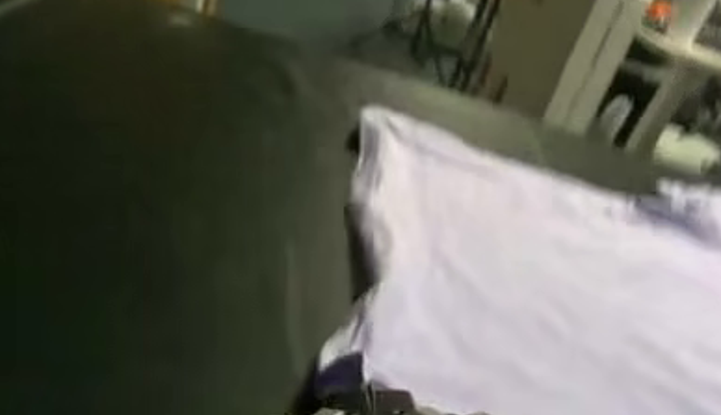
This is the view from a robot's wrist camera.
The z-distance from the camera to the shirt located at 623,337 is four hundred millimetres.
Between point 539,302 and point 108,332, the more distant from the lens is point 539,302.
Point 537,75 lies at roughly one thousand five hundred twenty-eight millimetres from the camera.
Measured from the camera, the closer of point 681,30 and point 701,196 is point 701,196.
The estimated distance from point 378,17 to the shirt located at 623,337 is three thousand eight hundred sixty-eight millimetres.
